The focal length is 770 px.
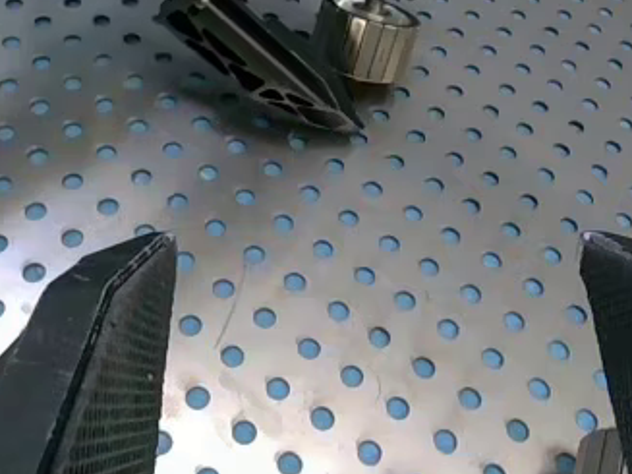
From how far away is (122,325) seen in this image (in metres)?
0.079

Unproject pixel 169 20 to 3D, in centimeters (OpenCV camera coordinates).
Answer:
(-4.6, -6.8, 23.1)

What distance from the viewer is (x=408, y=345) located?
224 millimetres

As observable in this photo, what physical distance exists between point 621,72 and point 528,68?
1.64 inches

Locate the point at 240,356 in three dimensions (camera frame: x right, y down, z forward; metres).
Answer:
(-0.021, 0.033, 0.213)

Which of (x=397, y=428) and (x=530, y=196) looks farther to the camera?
(x=530, y=196)

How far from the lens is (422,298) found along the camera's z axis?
23.4cm

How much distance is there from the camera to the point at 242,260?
22.9cm

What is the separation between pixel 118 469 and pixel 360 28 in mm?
203

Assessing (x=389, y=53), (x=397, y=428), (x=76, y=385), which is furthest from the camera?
(x=389, y=53)

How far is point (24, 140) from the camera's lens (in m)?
0.239

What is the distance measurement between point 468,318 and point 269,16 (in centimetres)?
14.3

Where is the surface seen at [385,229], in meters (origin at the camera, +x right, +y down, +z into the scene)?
(0.022, -0.003, 0.245)

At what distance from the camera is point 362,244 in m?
0.241

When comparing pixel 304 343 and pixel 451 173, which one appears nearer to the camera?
pixel 304 343

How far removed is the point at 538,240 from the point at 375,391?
0.081m

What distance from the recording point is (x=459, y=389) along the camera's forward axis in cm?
22.0

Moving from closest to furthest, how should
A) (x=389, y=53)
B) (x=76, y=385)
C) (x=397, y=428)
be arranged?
1. (x=76, y=385)
2. (x=397, y=428)
3. (x=389, y=53)

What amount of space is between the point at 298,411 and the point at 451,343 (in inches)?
2.02

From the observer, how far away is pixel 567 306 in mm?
242

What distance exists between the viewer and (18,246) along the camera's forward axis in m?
0.219

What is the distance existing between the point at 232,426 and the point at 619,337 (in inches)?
4.98

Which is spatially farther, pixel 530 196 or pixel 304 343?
pixel 530 196
